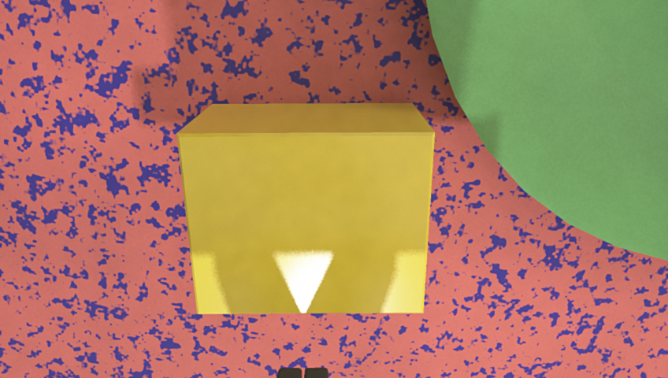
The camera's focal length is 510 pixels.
Prompt: How far away does the block at (308, 207) sit from the point where this was shot in inches?
Response: 5.0 inches

Prompt: What's the straight distance from the block at (308, 207) over to the spot at pixel (525, 15) in inches?
Response: 3.1 inches

Prompt: Distance from the spot at pixel (267, 60) to the spot at pixel (591, 276) in inches?
Response: 5.2 inches

Prompt: In terms of distance to the camera, which is greater: the spot at pixel (601, 372) or the spot at pixel (525, 15)?
Response: the spot at pixel (601, 372)

Prompt: Let me know whether the spot at pixel (135, 116) is farther from the camera than 11 inches. (Y/N)
Response: N

Prompt: Pick the nearer of the spot at pixel (591, 276) and the spot at pixel (53, 60).
Response: the spot at pixel (53, 60)

